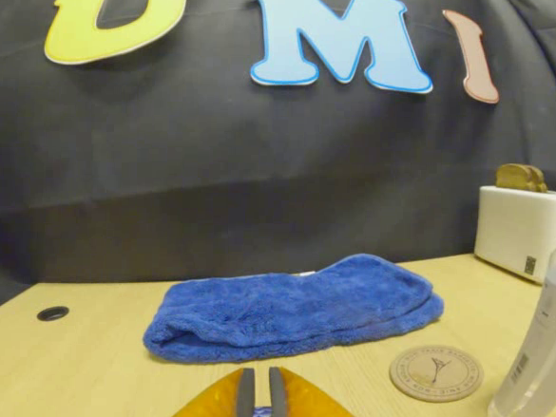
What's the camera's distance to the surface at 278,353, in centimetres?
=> The camera is 29.0 centimetres from the surface at 278,353.
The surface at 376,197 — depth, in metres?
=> It's roughly 0.571 metres from the lens.
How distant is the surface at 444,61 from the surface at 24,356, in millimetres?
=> Approximately 987 millimetres.
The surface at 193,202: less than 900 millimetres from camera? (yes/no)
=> yes
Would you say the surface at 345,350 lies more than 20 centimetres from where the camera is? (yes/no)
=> yes
